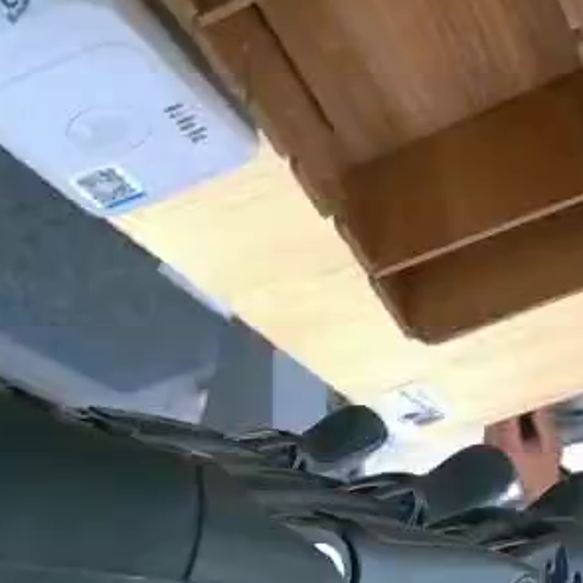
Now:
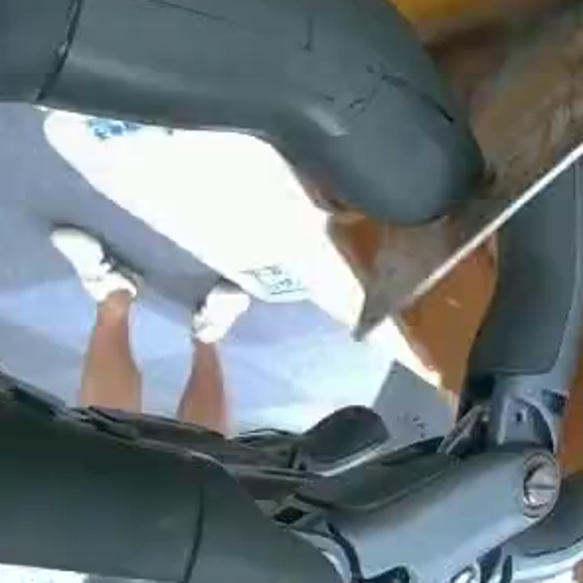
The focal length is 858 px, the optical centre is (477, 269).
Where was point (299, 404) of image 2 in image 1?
hidden
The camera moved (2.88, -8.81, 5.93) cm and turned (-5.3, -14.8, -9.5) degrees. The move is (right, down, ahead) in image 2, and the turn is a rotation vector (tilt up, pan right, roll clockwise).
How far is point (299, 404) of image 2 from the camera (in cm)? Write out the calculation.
In image 1: hidden, so can't triangulate
Depth by eye ≈ 264.1 cm
